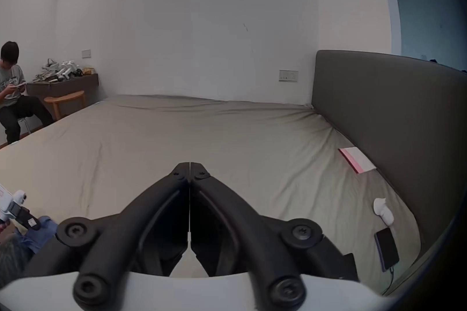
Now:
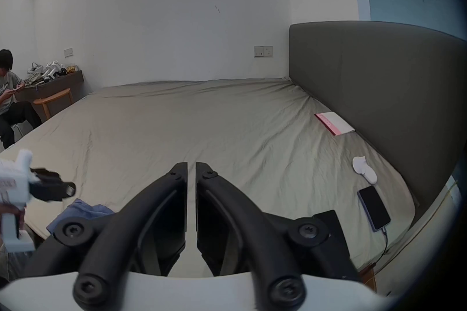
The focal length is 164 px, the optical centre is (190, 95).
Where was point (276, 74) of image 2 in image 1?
[299, 100]
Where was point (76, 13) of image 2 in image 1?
[98, 15]
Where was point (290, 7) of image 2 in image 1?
[318, 32]
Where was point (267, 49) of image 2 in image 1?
[292, 74]
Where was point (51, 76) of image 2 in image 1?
[66, 75]
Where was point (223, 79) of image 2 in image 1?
[244, 101]
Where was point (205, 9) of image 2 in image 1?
[233, 26]
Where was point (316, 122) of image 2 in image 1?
[340, 158]
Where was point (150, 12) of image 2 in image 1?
[175, 23]
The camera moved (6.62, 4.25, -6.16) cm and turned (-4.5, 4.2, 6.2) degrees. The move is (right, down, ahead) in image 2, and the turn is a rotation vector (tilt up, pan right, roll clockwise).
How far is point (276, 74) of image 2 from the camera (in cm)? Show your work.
Match in image 1: (299, 100)
Lens distortion: too large to triangulate
Depth by eye ≈ 138.0 cm
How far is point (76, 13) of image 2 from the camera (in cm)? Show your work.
Match in image 1: (98, 15)
Lens distortion: too large to triangulate
Depth by eye ≈ 145.1 cm
